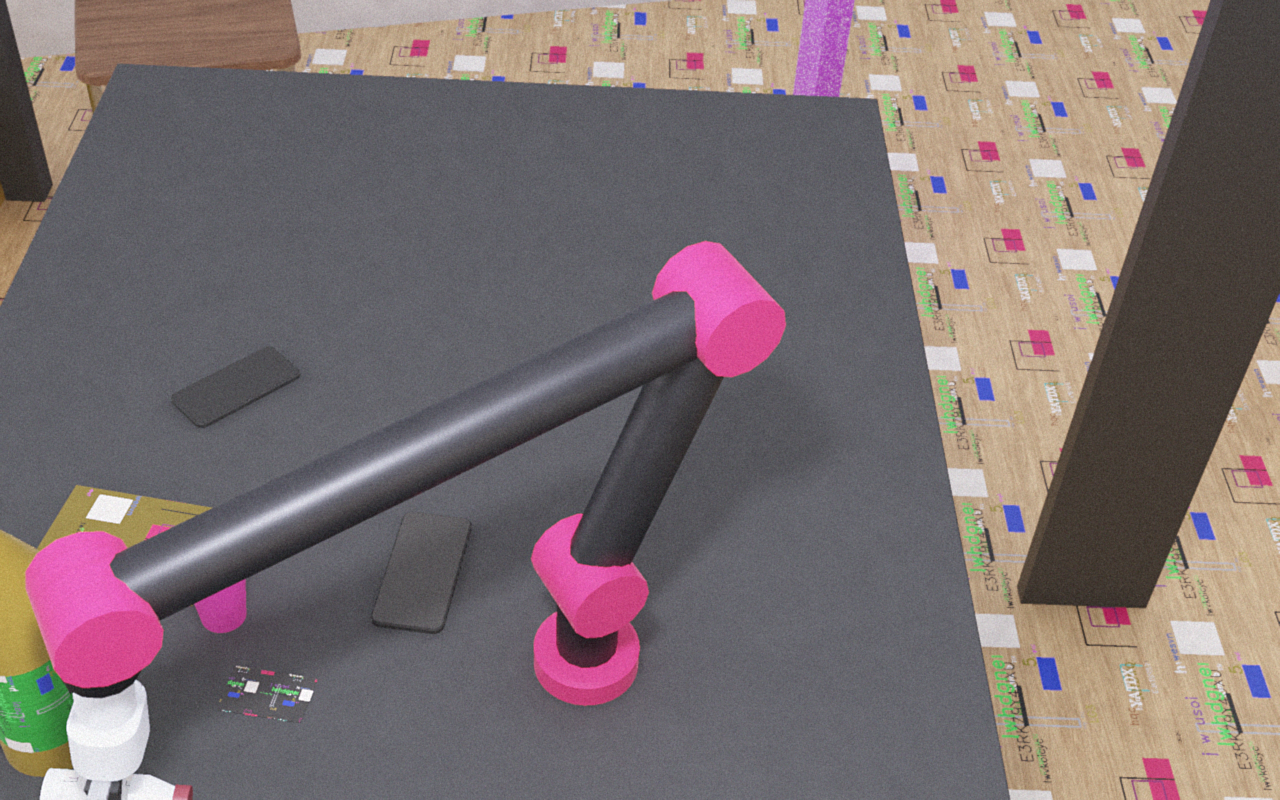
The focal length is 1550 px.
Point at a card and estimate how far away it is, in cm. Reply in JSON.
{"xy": [267, 694], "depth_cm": 153.7}
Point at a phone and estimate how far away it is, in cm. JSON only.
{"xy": [235, 387], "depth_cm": 184.5}
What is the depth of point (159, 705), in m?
1.523
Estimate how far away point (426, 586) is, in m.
1.637
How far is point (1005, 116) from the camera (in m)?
3.945
